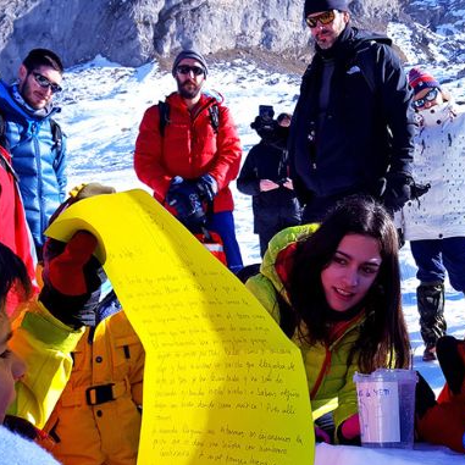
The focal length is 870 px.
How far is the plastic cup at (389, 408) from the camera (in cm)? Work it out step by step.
Edges: (385, 369), (385, 447)
Physical size ≈ 17.7 cm
Size in the image = 447 - 369 = 78 px
Depth = focal length · physical size / size in the image = 870 · 17.7 / 78 = 197.4 cm
